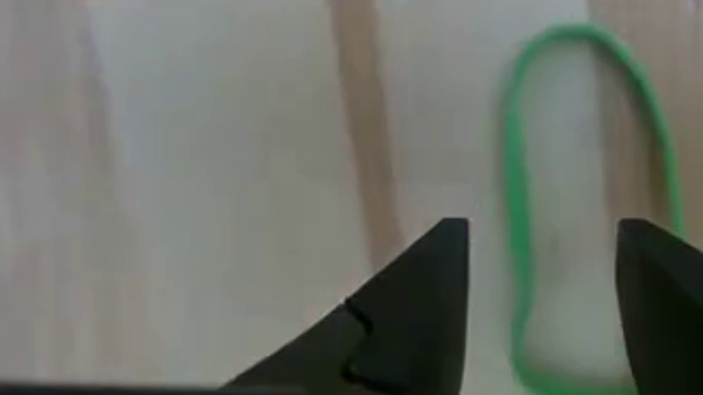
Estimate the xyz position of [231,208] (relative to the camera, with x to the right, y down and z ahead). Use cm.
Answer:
(-2.1, 0.2, 13.7)

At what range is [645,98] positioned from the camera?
0.374 ft

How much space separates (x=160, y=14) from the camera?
130 millimetres

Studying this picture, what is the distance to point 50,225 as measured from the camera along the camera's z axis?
14.6cm

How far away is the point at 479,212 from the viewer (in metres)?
0.126

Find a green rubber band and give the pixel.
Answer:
[520, 201]

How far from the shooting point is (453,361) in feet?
0.296

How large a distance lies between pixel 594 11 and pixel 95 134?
0.094m

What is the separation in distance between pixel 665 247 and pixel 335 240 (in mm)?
64

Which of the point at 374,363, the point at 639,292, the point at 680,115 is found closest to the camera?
the point at 374,363

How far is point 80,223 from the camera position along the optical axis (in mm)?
145

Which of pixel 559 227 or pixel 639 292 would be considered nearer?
pixel 639 292

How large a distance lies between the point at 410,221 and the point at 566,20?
0.046m

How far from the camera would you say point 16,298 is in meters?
0.152

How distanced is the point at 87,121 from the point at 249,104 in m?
0.031

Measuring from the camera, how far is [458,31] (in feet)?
0.389

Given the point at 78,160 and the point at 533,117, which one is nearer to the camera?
the point at 533,117

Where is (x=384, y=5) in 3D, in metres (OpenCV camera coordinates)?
(0.006, -0.033, 0.120)
